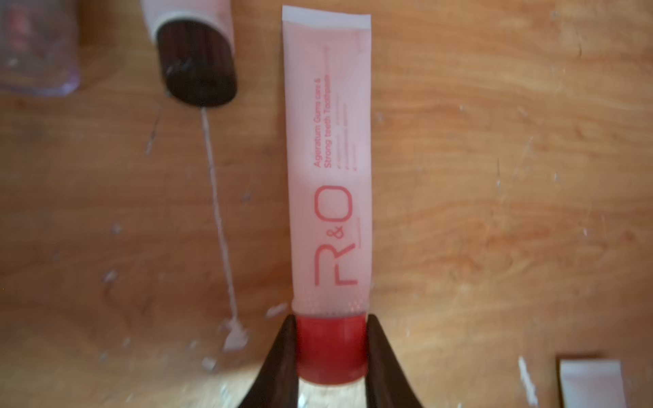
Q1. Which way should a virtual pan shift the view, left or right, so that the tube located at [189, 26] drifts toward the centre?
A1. left

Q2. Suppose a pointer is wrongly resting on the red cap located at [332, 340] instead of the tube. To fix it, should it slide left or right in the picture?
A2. left

